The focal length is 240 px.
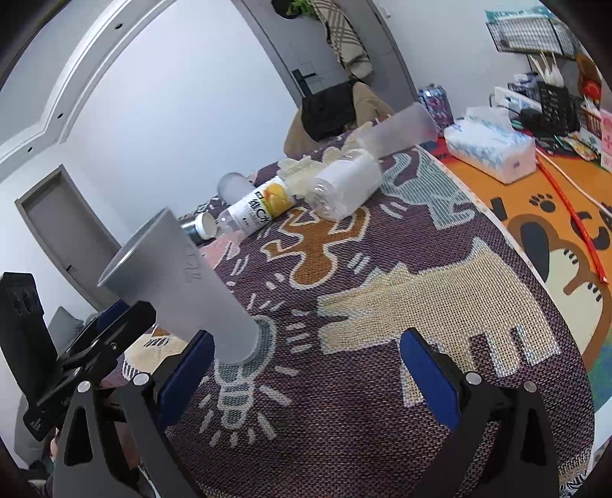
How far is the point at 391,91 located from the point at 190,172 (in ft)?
5.851

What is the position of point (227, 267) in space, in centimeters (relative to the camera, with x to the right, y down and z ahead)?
(-12.7, 0.9, 36.6)

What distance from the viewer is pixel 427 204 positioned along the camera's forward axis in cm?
25.3

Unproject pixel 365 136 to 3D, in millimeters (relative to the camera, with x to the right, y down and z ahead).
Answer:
(112, -237, 389)

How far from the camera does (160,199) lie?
1.962 m

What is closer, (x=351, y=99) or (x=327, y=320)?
(x=327, y=320)

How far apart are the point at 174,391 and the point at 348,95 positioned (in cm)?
102.9

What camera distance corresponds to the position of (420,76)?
1.071 metres

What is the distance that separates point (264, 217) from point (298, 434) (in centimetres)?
32.4

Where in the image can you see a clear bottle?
(344,184)

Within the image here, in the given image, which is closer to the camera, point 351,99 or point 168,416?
point 168,416

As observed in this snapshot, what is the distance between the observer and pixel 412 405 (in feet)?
0.399

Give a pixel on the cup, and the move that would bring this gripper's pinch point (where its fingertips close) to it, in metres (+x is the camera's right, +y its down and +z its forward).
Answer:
(184, 284), offset (-0.087, -0.021, 0.021)

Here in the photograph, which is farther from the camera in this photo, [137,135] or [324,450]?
[137,135]

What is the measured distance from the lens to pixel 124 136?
1479 mm

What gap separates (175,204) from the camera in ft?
6.564

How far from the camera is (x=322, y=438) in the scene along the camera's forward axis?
131 mm

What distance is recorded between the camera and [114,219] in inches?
81.89

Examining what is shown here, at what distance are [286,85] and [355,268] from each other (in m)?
1.697
